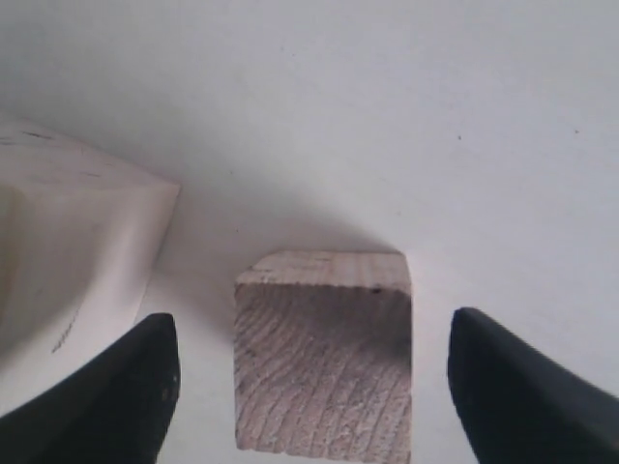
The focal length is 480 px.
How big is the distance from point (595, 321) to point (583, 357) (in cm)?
1.3

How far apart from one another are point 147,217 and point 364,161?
3.13 inches

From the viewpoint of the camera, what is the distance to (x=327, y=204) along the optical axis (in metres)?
0.18

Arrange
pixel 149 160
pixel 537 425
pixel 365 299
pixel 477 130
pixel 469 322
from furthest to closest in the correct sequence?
pixel 149 160
pixel 477 130
pixel 365 299
pixel 469 322
pixel 537 425

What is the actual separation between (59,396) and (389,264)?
0.10 m

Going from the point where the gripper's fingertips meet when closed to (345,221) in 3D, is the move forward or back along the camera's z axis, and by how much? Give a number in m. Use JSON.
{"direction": "forward", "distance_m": 0.058}

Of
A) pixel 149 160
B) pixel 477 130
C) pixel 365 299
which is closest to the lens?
pixel 365 299

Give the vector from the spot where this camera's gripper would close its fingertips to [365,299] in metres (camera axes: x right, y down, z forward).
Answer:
(0.014, -0.011, 0.008)

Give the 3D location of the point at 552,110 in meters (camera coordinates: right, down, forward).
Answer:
(0.083, -0.035, 0.163)

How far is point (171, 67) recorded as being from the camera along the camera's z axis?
0.18 m

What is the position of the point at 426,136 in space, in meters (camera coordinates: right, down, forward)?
(0.042, -0.027, 0.170)

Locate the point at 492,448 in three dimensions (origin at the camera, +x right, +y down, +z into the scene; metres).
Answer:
(0.037, 0.047, 0.097)

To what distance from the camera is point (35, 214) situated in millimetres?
110

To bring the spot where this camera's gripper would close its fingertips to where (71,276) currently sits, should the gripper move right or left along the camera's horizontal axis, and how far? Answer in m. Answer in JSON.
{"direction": "left", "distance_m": 0.067}

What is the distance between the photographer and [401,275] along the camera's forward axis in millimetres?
142

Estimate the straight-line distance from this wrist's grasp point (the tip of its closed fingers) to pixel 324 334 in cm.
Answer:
1.1

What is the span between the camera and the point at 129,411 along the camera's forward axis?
9.1cm

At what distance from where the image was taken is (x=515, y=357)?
0.299ft

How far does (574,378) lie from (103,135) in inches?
6.95

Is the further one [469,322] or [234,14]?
[234,14]

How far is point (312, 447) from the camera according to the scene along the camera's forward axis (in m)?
0.13

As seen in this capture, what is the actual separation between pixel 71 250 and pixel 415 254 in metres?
0.11

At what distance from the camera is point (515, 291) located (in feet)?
0.56

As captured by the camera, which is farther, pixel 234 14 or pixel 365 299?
pixel 234 14

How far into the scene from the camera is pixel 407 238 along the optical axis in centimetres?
17.5

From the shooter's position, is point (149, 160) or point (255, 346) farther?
point (149, 160)

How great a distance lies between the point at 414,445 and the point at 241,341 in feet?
0.30
